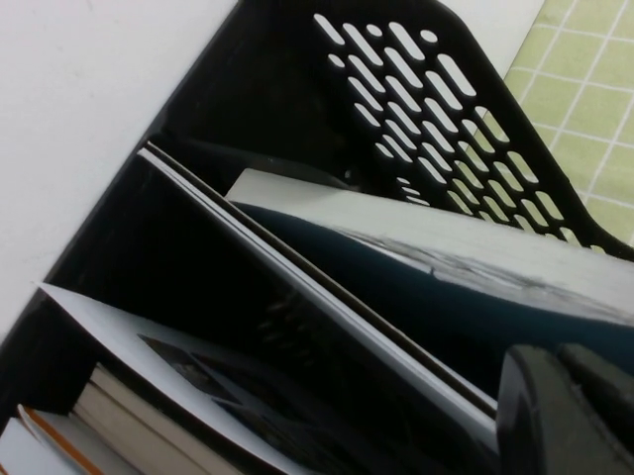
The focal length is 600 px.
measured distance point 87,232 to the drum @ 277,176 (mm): Drum not visible
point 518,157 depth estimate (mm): 300
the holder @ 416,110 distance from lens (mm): 299
